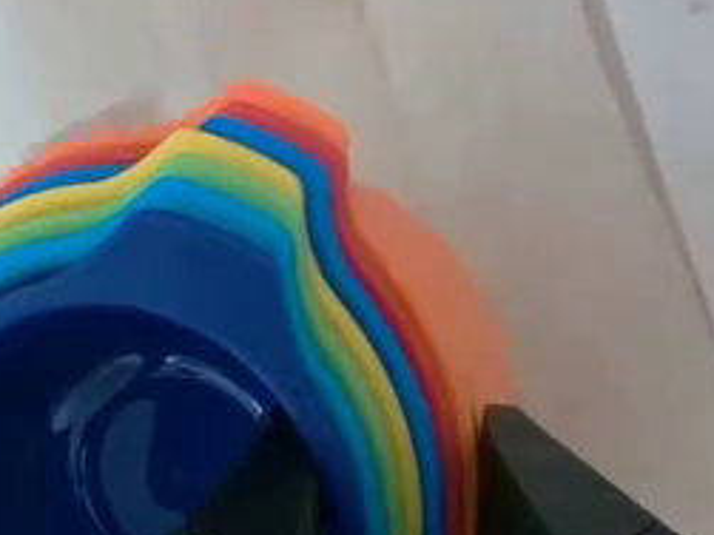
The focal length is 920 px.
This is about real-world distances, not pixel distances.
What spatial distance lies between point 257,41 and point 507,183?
0.208 feet

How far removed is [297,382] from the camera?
0.298ft

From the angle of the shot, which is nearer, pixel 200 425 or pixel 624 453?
pixel 200 425

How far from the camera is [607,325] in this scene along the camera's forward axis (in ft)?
0.580

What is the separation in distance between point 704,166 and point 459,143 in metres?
0.045

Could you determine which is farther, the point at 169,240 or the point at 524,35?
the point at 524,35

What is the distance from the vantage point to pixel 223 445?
0.108 meters

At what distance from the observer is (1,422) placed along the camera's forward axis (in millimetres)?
109

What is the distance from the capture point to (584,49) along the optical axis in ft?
0.590

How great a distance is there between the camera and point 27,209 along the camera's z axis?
0.101 m

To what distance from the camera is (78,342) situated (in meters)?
0.105

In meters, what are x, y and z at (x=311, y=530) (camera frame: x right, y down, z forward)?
(-0.004, 0.023, 0.080)

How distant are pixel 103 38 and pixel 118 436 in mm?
131

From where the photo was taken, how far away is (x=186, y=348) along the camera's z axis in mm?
102

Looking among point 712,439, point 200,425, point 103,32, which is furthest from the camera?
point 103,32

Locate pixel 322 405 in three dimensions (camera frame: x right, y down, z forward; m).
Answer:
(-0.004, 0.013, 0.090)

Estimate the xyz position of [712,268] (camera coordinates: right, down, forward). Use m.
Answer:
(0.063, 0.000, 0.171)

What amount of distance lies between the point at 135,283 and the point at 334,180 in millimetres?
24

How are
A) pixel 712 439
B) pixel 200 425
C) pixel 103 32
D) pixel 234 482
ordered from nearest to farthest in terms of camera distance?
pixel 234 482 < pixel 200 425 < pixel 712 439 < pixel 103 32

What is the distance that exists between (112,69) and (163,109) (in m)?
0.018

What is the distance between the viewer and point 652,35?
0.577 feet

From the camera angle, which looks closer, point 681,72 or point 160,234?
point 160,234
